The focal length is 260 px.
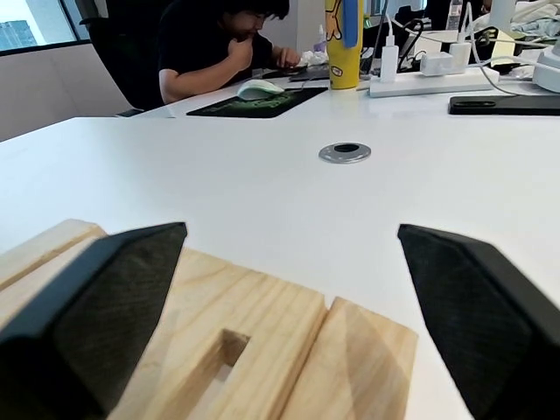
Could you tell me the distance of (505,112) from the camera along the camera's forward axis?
357mm

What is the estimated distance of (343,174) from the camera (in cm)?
26.4

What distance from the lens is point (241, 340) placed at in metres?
0.107

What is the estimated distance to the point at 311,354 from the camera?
0.098 m

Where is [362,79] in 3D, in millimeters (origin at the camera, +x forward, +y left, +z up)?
(714, -207, 382)

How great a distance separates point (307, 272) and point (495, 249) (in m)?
0.106

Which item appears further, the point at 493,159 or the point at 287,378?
the point at 493,159

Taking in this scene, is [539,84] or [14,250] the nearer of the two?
[14,250]

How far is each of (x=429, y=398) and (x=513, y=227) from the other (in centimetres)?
13.7

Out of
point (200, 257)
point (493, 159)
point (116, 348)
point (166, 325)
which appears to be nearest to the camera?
point (116, 348)

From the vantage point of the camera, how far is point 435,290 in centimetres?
7.4

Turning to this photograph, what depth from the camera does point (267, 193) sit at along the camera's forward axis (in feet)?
0.820

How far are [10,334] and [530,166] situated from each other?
0.330m

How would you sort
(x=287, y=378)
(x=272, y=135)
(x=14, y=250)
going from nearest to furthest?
1. (x=287, y=378)
2. (x=14, y=250)
3. (x=272, y=135)

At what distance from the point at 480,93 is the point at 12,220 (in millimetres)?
691

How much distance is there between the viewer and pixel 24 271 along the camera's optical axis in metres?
0.166

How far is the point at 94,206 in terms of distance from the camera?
27.2 centimetres

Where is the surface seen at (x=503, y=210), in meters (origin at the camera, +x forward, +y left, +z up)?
(0.187, -0.153, 0.008)

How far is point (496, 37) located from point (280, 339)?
0.990 m

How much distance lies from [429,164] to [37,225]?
38.2 centimetres

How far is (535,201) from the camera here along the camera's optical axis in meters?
0.191

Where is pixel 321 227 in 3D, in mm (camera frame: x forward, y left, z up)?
(196, -27, -5)

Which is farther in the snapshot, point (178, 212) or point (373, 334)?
point (178, 212)
